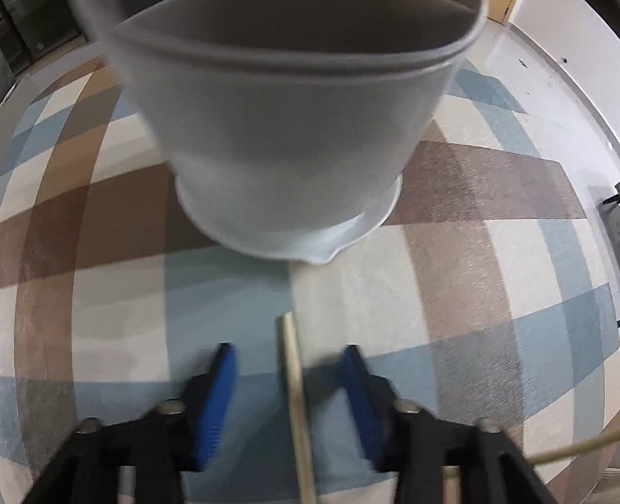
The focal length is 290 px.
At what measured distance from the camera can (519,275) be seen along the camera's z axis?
14.8cm

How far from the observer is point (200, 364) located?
0.380 feet

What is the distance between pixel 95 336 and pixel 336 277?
0.423 ft

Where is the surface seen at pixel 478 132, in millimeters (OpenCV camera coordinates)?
(140, -102, 194)

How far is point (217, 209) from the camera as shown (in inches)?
4.05

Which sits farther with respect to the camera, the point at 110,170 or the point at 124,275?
the point at 110,170

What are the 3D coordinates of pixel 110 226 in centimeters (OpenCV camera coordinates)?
(-11.5, -1.8, 13.8)

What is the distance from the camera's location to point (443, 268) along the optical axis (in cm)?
14.4

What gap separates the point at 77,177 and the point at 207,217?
0.430 ft

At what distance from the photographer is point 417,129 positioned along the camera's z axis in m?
0.074

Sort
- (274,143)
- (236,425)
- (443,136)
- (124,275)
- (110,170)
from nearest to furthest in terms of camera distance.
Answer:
(274,143)
(236,425)
(124,275)
(110,170)
(443,136)

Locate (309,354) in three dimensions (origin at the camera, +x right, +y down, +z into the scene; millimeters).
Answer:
(0, 45, 122)

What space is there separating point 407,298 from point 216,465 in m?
0.121

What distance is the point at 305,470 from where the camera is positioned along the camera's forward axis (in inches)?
3.89

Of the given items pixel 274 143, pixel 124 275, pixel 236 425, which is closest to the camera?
pixel 274 143

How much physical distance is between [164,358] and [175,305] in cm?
2.6

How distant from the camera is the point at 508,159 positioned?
0.615 feet

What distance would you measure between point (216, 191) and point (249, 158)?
0.025 metres

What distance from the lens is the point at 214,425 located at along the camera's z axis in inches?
2.85

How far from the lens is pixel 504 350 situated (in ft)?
0.424

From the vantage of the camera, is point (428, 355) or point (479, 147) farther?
point (479, 147)

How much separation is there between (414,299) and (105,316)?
159 mm
